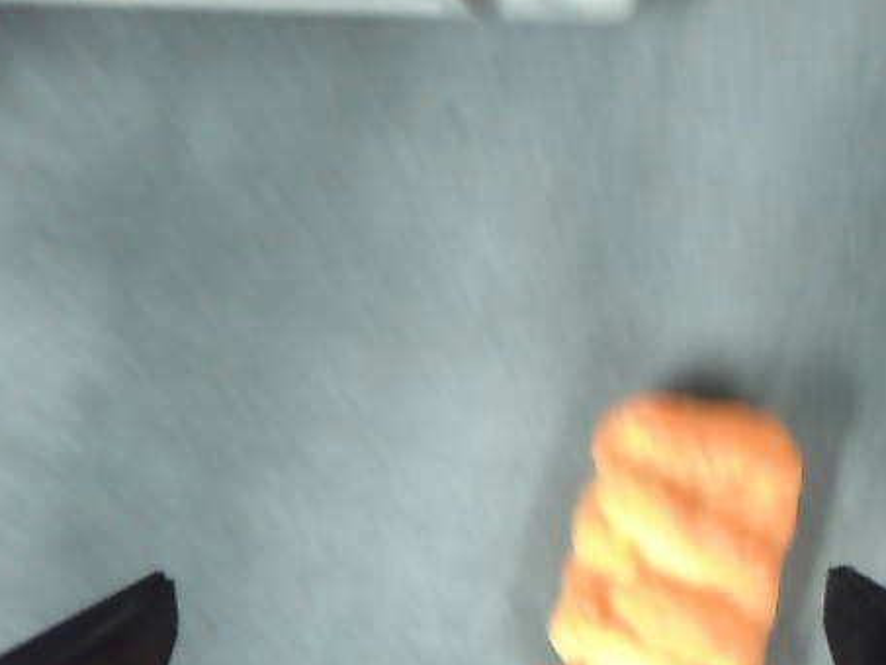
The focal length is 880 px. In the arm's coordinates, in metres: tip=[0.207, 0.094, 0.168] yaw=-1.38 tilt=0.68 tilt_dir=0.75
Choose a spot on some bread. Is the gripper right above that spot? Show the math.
Bread: at (669, 605)
Spot straight below the gripper: (674, 581)
Offset right in the picture ≈ -0.001 m
Offset up in the picture ≈ -0.006 m
Picture right, in the arm's axes = (cos(yaw), sin(yaw)) = (cos(-1.38), sin(-1.38)) = (0.190, -0.982)
Picture up, in the arm's axes = (-sin(yaw), cos(yaw)) = (0.982, 0.190)
Move = offset right × picture right + offset up × picture up = -0.001 × (0.190, -0.982) + (-0.006) × (0.982, 0.190) = (-0.006, 0.000) m
Goal = tip + move = (0.207, 0.094) + (-0.006, 0.000) = (0.201, 0.094) m
Length of the move = √((-0.006)² + 0.000²) = 0.006 m
Lined up (within 0.02 m)? 0.006 < 0.02, so yes
